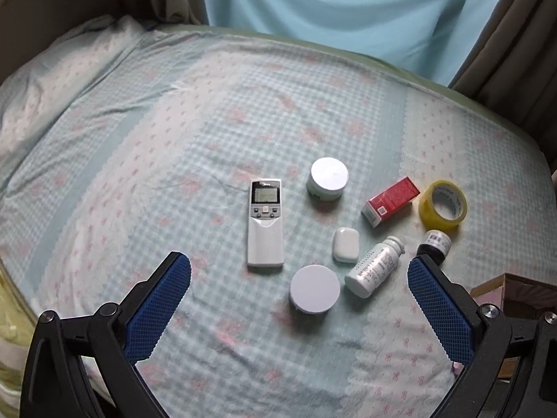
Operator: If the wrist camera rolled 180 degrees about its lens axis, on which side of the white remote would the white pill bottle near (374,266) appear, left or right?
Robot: Left
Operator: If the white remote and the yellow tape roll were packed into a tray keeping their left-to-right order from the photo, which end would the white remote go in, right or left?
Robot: Left
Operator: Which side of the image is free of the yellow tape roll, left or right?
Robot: Left
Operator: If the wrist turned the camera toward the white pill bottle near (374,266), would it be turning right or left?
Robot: Right
